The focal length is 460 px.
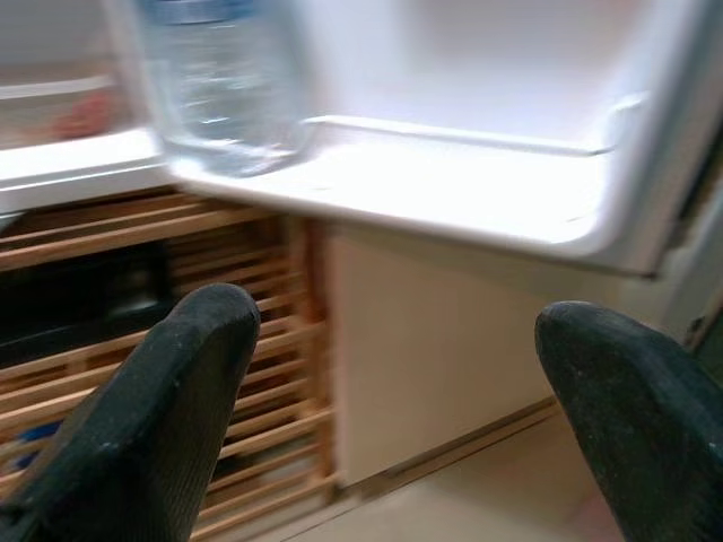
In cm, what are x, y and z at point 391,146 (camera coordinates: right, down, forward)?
(2.0, -9.5, 35.1)

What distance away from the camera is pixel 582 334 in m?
0.083

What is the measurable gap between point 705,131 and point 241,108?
0.978 feet

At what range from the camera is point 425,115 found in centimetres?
32.9

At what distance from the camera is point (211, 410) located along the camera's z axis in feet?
0.255

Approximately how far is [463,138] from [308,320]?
0.400 meters

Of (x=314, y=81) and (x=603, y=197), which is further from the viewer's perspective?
(x=314, y=81)

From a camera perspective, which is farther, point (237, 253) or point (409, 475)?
point (409, 475)

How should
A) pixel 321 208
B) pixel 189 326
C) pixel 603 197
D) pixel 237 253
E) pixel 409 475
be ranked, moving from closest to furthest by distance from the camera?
pixel 189 326 → pixel 603 197 → pixel 321 208 → pixel 237 253 → pixel 409 475

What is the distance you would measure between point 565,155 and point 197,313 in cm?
27.4

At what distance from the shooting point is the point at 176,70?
0.313m

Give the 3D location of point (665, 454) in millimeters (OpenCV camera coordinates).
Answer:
(42, 25, 63)

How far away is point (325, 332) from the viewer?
0.655 metres

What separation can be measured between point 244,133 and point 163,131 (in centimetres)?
5.9

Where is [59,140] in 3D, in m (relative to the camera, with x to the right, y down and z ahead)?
(-0.340, -0.145, 0.510)

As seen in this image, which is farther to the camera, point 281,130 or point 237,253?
point 237,253

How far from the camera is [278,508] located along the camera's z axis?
2.849ft

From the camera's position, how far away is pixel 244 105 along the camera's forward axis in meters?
0.334

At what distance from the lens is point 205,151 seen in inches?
13.66

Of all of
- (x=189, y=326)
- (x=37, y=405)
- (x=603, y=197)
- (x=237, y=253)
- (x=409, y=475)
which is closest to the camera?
(x=189, y=326)

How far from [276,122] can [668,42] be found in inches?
9.92

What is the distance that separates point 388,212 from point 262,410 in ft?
1.848

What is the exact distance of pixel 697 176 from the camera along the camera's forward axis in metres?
0.284
